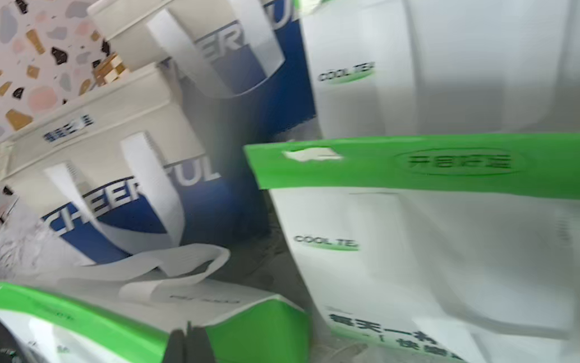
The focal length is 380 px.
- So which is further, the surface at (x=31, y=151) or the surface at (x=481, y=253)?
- The surface at (x=31, y=151)
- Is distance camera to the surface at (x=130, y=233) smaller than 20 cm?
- No
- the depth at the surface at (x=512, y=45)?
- 28.1 cm
